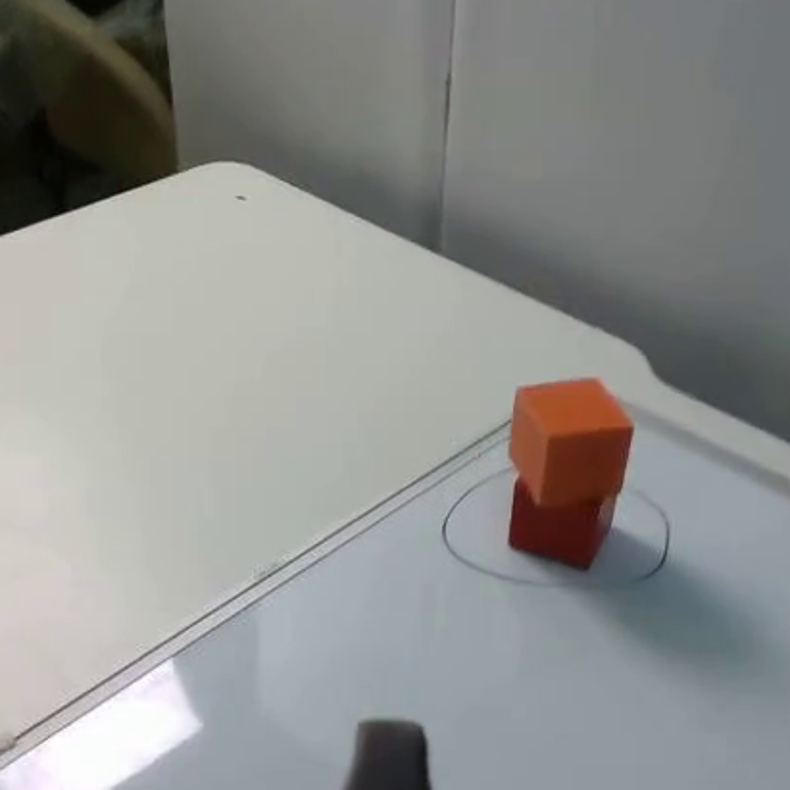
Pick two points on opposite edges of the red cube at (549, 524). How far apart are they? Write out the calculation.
Actual size ≈ 5.5 cm
Edge pixels: (511, 517), (605, 535)
Size in pixels = sqrt((605 - 511)^2 + (535 - 517)^2) = 96 px
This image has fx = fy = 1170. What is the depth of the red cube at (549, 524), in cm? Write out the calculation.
Distance = focal length * actual size / size in pixels = 1170 * 5.5 / 96 = 67.0 cm
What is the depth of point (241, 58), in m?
1.174
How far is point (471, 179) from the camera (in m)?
1.011
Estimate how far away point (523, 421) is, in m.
0.650
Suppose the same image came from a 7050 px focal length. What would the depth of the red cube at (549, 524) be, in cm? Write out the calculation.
Distance = focal length * actual size / size in pixels = 7050 * 5.5 / 96 = 403.9 cm
